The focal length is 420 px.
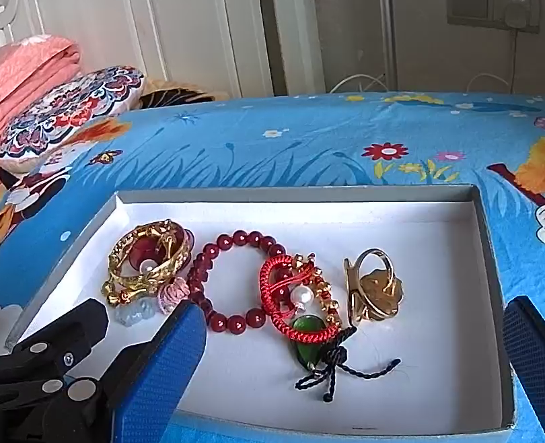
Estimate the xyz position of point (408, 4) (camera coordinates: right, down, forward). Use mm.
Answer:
(242, -411, 676)

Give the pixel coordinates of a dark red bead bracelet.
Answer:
(235, 279)

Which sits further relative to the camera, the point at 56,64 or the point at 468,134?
the point at 56,64

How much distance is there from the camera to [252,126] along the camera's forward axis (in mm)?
464

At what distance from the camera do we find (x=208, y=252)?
0.295 metres

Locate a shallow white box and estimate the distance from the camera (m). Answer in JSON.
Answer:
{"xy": [494, 289], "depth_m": 0.193}

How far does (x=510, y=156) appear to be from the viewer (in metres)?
0.325

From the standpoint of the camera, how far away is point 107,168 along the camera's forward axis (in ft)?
1.510

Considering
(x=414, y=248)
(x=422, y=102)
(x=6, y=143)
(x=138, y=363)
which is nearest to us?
(x=138, y=363)

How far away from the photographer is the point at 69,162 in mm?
496

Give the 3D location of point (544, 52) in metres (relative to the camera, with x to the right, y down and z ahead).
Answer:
(0.481, -0.307, 0.587)

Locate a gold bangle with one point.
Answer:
[148, 258]

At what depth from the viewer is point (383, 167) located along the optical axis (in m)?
0.353

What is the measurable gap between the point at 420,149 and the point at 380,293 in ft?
0.630

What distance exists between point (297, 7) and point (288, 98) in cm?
34.8

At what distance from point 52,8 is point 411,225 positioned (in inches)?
56.13

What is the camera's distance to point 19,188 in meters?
0.482

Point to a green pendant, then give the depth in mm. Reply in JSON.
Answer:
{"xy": [305, 341], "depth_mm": 214}

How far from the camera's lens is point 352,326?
22.2 cm

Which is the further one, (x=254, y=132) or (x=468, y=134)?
(x=254, y=132)

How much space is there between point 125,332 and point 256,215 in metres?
0.129
